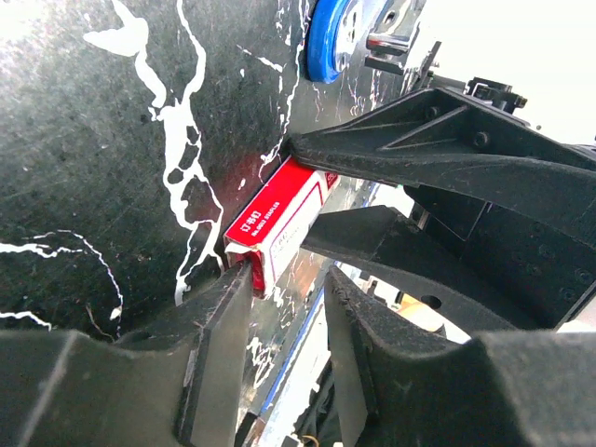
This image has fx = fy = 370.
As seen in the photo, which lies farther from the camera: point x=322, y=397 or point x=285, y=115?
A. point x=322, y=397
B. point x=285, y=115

A.

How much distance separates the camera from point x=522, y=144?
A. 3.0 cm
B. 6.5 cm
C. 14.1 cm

C.

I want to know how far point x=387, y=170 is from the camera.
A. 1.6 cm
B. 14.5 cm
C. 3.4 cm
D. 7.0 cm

B.

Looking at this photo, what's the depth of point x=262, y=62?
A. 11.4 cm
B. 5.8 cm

A.

